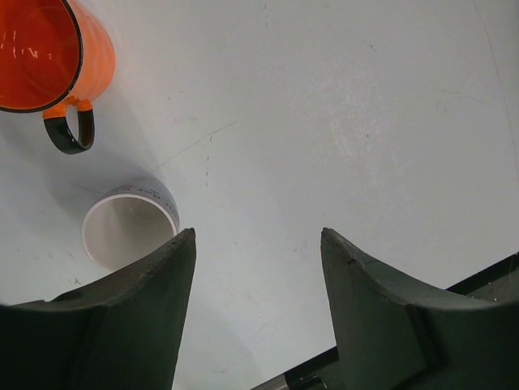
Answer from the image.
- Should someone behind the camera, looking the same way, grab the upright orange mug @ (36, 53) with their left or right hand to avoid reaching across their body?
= left
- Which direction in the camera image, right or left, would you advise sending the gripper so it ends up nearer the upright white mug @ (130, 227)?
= left
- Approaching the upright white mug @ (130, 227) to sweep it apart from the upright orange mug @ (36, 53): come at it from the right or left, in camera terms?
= left
